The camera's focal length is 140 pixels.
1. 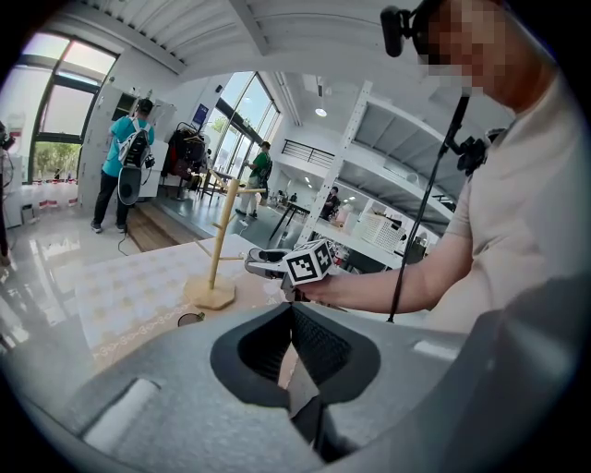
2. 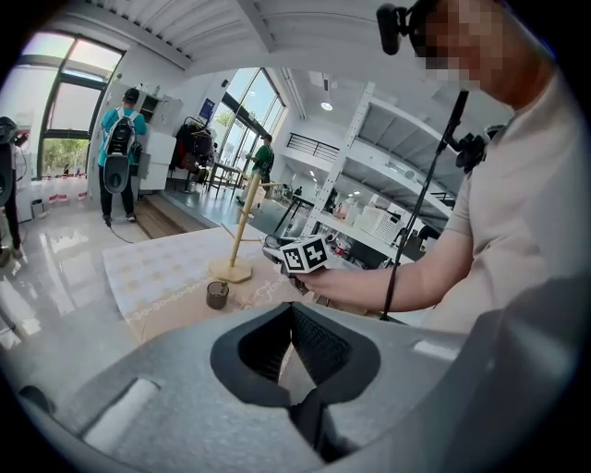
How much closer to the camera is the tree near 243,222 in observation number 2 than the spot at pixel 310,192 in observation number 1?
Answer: 513cm.
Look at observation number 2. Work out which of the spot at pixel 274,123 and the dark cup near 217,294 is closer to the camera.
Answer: The dark cup near 217,294.
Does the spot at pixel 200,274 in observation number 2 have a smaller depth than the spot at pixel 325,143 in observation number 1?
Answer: Yes.
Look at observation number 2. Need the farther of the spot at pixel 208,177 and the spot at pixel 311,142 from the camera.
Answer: The spot at pixel 311,142.
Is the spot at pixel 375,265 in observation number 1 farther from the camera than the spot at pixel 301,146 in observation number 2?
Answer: No.
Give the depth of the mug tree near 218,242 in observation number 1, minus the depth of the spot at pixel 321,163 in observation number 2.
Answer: -508cm.
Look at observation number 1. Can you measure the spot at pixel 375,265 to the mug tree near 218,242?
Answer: 152cm.
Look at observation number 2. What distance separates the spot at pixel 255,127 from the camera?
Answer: 411cm.
